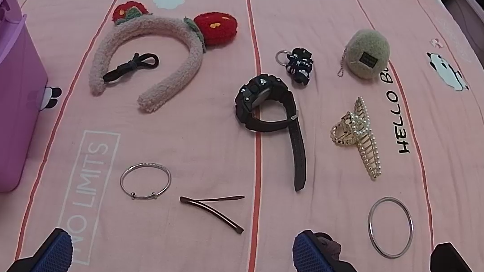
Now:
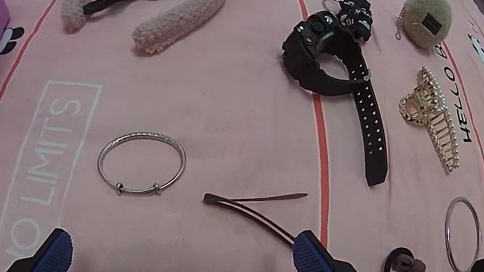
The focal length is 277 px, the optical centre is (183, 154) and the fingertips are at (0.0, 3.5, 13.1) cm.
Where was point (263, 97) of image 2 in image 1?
[220, 137]
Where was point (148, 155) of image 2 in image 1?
[149, 176]
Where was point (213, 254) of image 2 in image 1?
[186, 232]
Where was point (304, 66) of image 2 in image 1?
[246, 115]
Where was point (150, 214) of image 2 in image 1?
[150, 210]
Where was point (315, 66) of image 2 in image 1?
[252, 115]
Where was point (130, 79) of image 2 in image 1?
[137, 130]
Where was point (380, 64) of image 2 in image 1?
[317, 101]
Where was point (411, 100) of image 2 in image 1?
[340, 126]
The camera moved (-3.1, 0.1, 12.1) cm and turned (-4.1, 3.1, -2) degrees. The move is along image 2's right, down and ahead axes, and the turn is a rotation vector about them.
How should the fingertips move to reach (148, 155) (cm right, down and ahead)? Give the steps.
In image 1: (149, 176)
Lens distortion: small
Without the rotation = (149, 176) rotated by (4.1, -3.1, 2) degrees = (133, 155)
Shift in x = 133 - 148 = -15 px
Pixels from centre = 133 - 183 = -50 px
Depth = (focal length * move right - pixels from centre * move ahead) / shift = (277 * (-3.1) - (-50) * 12.1) / (-15) = (-858.7 - (-605)) / (-15) = -253.7 / (-15) = 16.9 cm
Right of the camera = (x - centre x) * depth / focal length = (148 - 183) * 16.9 / 277 = -2.1 cm
Down from the camera = (y - centre y) * depth / focal length = (155 - 154) * 16.9 / 277 = 0.1 cm
Offset = (right, down, depth) - fingertips = (-2.1, 0.1, 16.9) - (0.0, 3.5, 13.1) = (-2.1, -3.4, 3.8) cm
Would closing now pinch that exact spot? no
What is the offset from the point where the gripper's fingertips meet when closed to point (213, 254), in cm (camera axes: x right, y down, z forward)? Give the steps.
In image 1: (186, 232)
Lens distortion: small
Without the rotation = (186, 232) rotated by (4.1, -3.1, 2) degrees = (169, 211)
Shift in x = 169 - 213 = -44 px
Pixels from centre = 169 - 183 = -14 px
Depth = (focal length * move right - pixels from centre * move ahead) / shift = (277 * (-3.1) - (-14) * 12.1) / (-44) = (-858.7 - (-169.4)) / (-44) = -689.3 / (-44) = 15.7 cm
Right of the camera ~ 1.8 cm
Down from the camera ~ 6.0 cm
Offset = (right, down, depth) - fingertips = (1.8, 6.0, 15.7) - (0.0, 3.5, 13.1) = (1.8, 2.5, 2.6) cm
Would closing now pinch that exact spot? no
